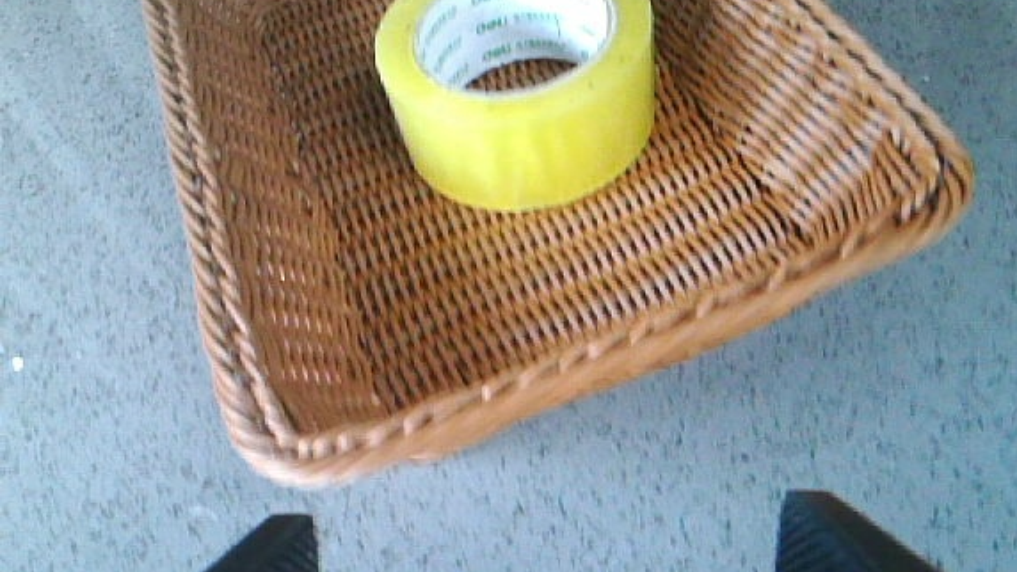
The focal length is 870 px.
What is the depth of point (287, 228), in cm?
33.9
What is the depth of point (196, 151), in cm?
32.1
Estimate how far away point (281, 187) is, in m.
0.358
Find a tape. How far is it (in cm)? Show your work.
Location: (530, 148)
Edges: (381, 79), (653, 79)
Apparent size = 653 - 381 = 272 px
Physical size: about 10.6 cm
Depth = focal length * physical size / apparent size = 870 * 10.6 / 272 = 33.9 cm
